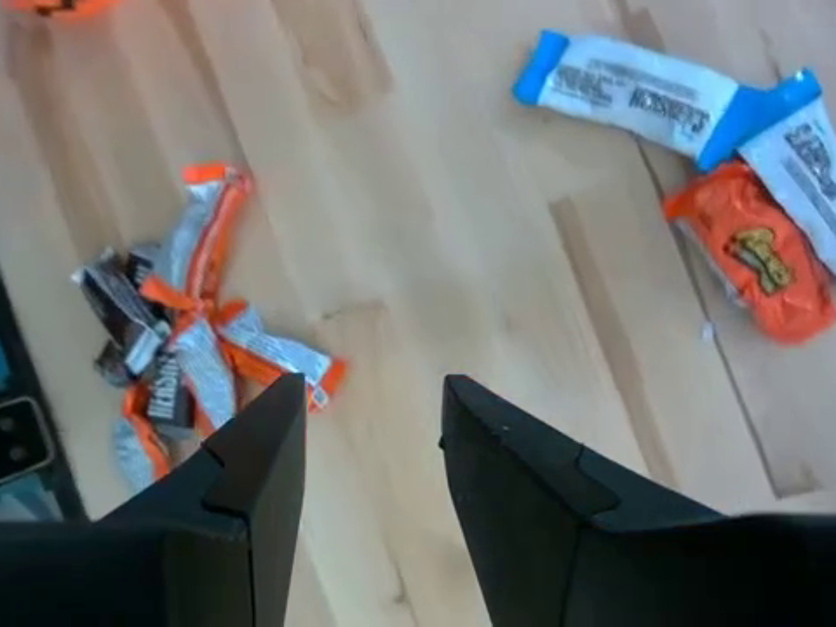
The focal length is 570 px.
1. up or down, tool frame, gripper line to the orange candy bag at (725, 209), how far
Up: 0.6 inches.
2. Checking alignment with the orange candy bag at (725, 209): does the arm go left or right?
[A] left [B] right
B
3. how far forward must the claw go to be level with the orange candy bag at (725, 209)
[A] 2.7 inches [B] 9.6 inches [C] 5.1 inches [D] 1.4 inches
C
